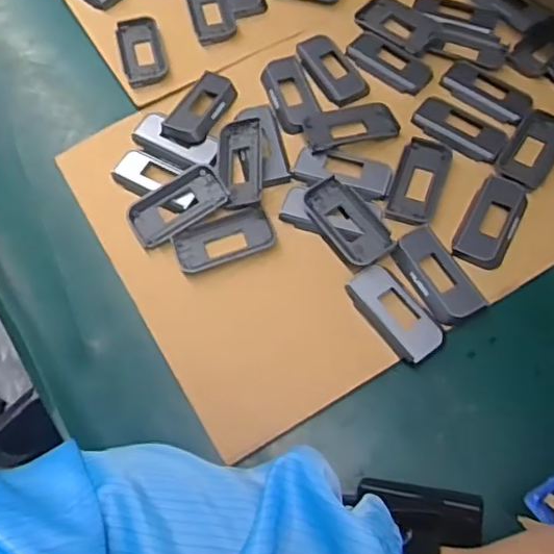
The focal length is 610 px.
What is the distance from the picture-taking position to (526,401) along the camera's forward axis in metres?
0.39

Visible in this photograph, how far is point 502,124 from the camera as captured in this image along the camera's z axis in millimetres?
490

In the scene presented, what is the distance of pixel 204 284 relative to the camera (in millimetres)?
449

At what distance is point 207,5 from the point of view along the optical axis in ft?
1.85

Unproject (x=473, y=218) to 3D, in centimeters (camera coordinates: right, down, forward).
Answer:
(14.7, -4.4, 45.7)

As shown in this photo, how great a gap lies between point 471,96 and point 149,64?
27.6 cm

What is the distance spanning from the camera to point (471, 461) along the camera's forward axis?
0.39 m

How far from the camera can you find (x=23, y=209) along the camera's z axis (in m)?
0.50

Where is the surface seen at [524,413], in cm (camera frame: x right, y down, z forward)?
(15.9, 8.8, 38.9)

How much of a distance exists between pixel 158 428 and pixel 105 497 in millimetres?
90

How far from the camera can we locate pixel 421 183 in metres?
0.47

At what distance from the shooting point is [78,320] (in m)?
0.45

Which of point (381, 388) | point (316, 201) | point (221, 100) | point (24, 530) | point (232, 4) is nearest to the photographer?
point (24, 530)

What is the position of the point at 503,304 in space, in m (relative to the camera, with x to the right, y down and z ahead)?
(0.157, 0.019, 0.420)

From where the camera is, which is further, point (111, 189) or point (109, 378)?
point (111, 189)

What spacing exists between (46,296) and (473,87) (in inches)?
15.13

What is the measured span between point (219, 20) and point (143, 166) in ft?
0.55

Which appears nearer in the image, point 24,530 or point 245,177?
point 24,530

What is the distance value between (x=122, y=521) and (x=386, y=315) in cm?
21.4

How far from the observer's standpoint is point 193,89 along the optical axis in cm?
52.1

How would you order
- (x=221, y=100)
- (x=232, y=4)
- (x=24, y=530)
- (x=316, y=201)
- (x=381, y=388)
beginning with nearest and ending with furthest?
1. (x=24, y=530)
2. (x=381, y=388)
3. (x=316, y=201)
4. (x=221, y=100)
5. (x=232, y=4)

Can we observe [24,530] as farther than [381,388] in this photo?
No

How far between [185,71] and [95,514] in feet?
1.23
